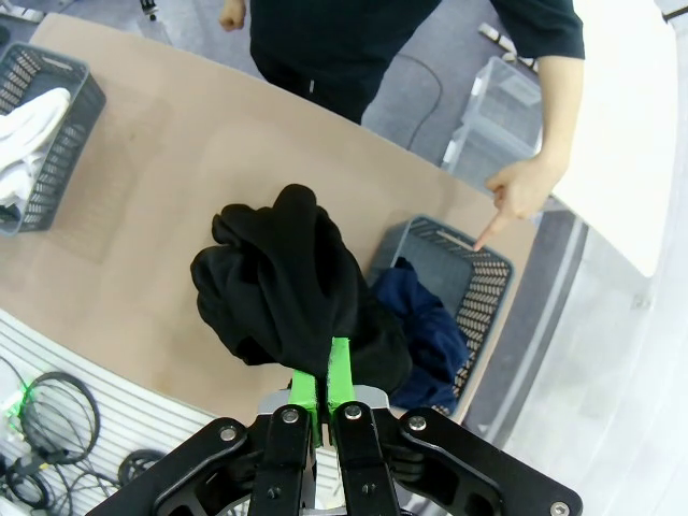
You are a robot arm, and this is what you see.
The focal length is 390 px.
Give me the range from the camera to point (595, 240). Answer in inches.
approx. 69.1 in

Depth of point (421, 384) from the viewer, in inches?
approx. 20.7 in

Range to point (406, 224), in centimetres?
approx. 60.0 cm

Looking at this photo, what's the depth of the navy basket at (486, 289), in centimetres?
approx. 69.4 cm

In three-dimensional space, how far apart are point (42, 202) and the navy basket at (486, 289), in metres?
approx. 0.808 m

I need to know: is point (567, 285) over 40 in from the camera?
yes

